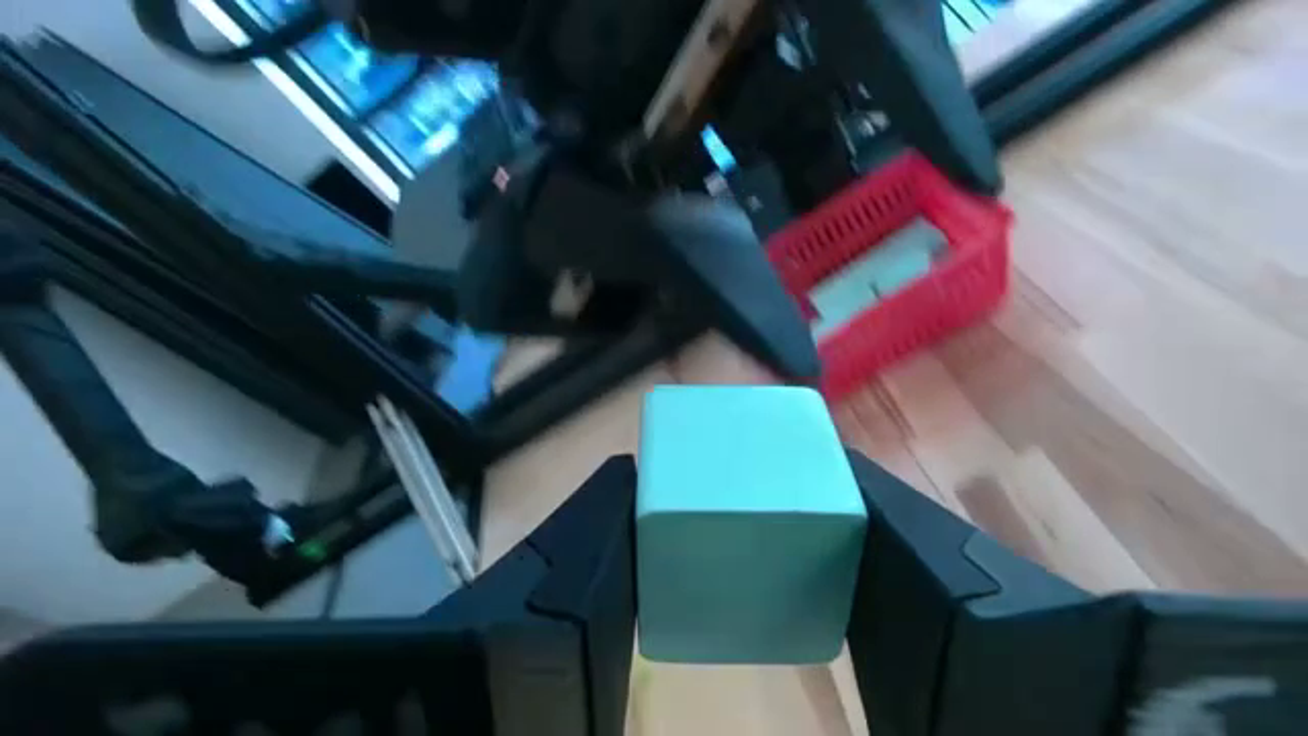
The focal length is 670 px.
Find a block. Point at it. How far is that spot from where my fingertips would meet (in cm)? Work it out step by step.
Where the fingertips would meet: at (732, 484), depth ≈ 10.9 cm
Block: at (751, 514), depth ≈ 8.1 cm
Forward = object depth − fingertip depth = 8.1 − 10.9 = -2.8 cm
Right of the fingertips ≈ 0.0 cm
Down from the fingertips ≈ -0.1 cm
Distance = √(forward² + right² + down²) = √((-2.8)² + 0.0² + (-0.1)²) = 2.8 cm
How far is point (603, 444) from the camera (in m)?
0.50
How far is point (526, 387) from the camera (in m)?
0.59
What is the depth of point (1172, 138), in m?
0.39
